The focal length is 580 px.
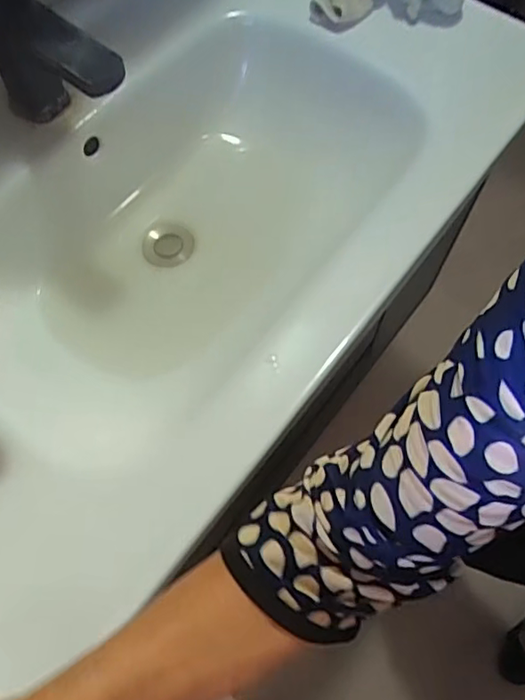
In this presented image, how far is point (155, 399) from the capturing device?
1.712ft

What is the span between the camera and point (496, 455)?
24.1cm

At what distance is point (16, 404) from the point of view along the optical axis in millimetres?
493

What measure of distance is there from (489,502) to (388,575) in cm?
7.3

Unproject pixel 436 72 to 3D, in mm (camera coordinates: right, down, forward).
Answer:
(200, -319, 668)

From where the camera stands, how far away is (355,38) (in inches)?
25.54

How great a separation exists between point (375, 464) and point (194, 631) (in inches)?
4.84

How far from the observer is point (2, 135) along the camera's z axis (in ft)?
1.979

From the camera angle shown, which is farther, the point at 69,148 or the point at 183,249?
the point at 183,249

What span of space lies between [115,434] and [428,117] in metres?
0.509

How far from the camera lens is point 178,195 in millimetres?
729

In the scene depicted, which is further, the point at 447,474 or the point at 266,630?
the point at 266,630

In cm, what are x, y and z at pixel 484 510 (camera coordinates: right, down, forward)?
(10.0, 7.2, 25.9)

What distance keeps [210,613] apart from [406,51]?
0.623 m

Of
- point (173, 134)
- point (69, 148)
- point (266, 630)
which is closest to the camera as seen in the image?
point (266, 630)

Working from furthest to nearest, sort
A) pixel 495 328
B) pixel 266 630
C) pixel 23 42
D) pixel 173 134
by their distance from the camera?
pixel 173 134, pixel 23 42, pixel 266 630, pixel 495 328

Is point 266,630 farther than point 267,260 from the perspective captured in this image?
No

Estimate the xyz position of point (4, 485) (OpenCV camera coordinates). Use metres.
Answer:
(-0.197, 0.103, 0.442)

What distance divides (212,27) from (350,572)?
0.640 meters

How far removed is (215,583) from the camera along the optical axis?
30.4 cm

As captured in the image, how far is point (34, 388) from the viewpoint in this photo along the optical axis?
0.513m

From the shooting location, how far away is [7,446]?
0.460 metres
